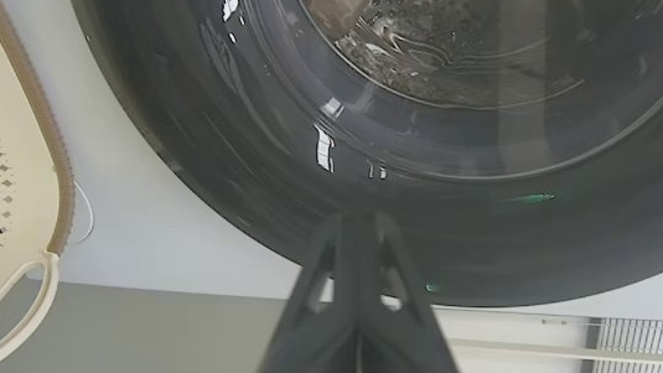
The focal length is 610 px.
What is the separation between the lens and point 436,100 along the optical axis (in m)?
0.42

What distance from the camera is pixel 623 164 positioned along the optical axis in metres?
0.37

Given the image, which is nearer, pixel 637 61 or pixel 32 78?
pixel 637 61

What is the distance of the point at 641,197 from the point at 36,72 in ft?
1.40

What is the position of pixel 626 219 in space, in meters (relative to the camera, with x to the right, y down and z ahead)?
(0.187, 0.022, 0.375)

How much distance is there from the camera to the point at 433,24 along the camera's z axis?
1.297 ft

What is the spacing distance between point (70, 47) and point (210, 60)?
0.12m

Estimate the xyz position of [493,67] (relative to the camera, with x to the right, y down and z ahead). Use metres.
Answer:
(0.110, -0.079, 0.396)

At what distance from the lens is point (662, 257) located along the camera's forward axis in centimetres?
37.4

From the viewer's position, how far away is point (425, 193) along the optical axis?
0.41m

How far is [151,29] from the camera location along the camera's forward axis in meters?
0.36

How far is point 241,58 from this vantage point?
38.3cm

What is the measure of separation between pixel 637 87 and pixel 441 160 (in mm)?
136

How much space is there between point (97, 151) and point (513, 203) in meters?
0.32

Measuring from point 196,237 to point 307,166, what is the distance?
15.2 cm

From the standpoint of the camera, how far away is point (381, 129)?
1.429ft

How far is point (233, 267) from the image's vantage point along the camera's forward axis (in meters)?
0.53

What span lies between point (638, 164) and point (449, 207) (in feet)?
0.40

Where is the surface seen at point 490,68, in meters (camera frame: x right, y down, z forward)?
(0.108, -0.079, 0.398)
